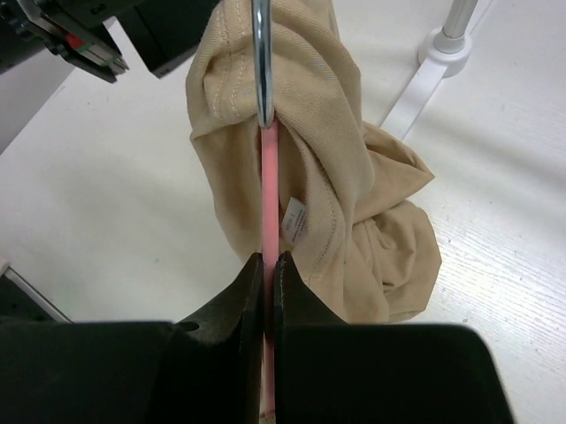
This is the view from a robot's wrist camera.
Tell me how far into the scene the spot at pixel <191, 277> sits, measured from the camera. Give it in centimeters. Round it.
41 cm, roughly.
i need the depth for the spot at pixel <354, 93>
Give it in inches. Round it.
It's 6 in away.
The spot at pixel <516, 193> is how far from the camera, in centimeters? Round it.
It's roughly 38 cm from the lens.
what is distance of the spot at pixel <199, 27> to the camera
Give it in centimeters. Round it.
Somewhere near 19 cm.
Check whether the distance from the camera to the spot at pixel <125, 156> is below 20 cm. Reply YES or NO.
NO.
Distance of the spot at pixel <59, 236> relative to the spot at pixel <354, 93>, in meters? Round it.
They're about 0.46 m apart.
